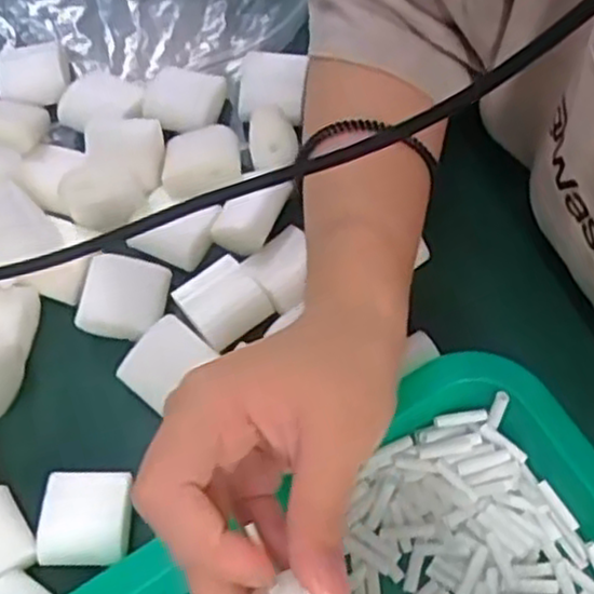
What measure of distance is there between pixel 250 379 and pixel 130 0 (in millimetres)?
294

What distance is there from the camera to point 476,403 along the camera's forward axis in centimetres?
31.8

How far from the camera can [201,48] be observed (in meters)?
0.430

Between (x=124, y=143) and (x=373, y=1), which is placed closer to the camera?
(x=373, y=1)

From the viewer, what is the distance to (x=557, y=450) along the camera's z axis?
1.008 feet

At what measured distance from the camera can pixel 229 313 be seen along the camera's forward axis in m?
0.347

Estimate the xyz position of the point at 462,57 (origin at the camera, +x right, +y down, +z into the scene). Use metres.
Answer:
(0.073, -0.105, 0.337)

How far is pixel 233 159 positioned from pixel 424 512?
0.187 m

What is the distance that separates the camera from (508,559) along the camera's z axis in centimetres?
30.0

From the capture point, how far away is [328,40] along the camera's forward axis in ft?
1.118

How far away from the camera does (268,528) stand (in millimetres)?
253

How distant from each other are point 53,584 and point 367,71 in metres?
0.247

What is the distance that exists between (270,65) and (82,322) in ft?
0.538

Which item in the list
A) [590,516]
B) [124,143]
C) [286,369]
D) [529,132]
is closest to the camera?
[286,369]

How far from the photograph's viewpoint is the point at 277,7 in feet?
1.432

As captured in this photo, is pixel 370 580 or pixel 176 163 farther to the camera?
pixel 176 163

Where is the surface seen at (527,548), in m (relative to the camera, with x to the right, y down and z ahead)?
(0.092, 0.100, 0.300)

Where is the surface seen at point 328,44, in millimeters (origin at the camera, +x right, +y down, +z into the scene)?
(14, -110, 340)

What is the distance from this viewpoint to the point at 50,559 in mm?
314

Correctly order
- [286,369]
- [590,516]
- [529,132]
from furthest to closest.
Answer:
[529,132]
[590,516]
[286,369]

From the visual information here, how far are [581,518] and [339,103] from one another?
0.201 metres

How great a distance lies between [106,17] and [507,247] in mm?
259

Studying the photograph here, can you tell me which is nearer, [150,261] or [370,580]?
[370,580]
